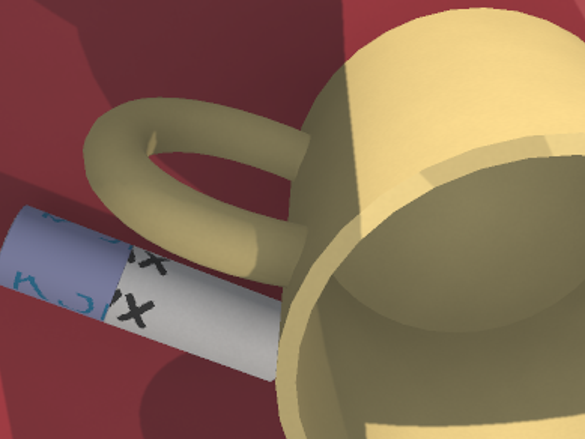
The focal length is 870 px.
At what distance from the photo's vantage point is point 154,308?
0.189 meters

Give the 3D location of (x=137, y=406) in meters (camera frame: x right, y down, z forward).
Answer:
(-0.040, 0.048, 0.223)

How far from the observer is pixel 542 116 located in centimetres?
11.6

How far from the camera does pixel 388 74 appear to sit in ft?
0.510

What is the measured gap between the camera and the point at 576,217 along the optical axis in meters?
0.192

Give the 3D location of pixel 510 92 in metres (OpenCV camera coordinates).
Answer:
(0.032, -0.018, 0.126)

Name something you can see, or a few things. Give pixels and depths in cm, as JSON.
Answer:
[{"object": "battery", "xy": [140, 292], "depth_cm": 18.9}, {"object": "mug", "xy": [492, 292], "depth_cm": 20.1}]

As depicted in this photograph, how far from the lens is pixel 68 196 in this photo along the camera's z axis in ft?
0.650

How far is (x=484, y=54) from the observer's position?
146 mm

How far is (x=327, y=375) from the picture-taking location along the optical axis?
0.160 meters

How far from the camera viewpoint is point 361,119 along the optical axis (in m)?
0.145
